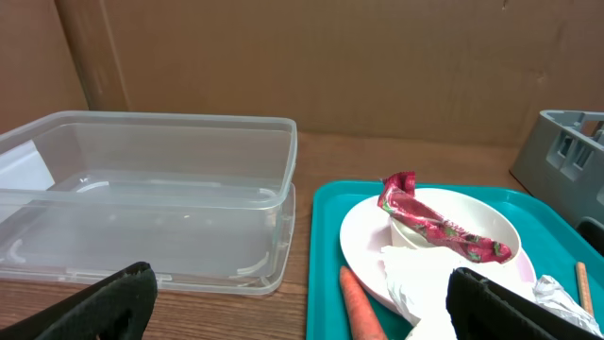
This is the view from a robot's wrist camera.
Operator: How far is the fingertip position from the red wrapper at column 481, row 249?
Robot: Approximately 25 cm.
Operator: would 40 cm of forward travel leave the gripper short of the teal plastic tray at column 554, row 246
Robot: nope
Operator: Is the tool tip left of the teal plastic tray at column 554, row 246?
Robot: yep
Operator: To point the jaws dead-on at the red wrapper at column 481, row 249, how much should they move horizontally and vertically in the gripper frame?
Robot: Right by 16 cm, down by 12 cm.
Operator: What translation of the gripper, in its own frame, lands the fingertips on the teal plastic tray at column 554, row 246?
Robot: Right by 29 cm, down by 16 cm, forward by 20 cm.
